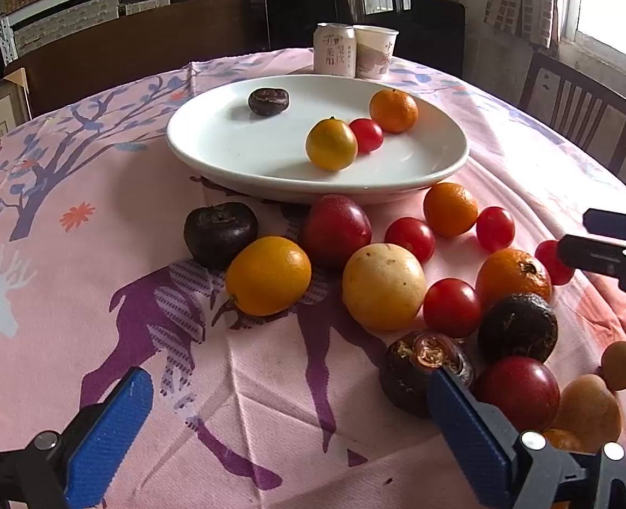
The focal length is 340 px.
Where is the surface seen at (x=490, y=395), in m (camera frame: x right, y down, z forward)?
(0.068, 0.051, 0.105)

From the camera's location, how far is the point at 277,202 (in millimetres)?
227

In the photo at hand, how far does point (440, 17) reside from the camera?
1.158 metres

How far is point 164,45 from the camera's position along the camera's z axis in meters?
0.899

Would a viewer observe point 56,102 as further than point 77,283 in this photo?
Yes

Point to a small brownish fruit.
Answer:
(620,365)

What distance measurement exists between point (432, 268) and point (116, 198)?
0.236 metres

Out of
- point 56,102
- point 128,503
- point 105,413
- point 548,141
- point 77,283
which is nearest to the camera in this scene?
point 105,413

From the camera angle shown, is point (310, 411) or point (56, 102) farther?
point (56, 102)

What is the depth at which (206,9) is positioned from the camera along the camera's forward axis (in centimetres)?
88.7

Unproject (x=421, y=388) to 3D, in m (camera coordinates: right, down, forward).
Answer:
(0.042, 0.051, 0.117)

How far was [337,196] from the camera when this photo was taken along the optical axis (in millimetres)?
178

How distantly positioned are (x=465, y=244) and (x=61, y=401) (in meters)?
0.252

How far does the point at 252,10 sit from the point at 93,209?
111.9cm

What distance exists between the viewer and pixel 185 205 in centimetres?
22.4

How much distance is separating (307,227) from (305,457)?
0.361 ft

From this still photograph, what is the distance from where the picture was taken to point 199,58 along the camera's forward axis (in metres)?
0.985

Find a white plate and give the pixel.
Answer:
[403, 174]

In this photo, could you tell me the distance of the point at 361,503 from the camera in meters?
0.100
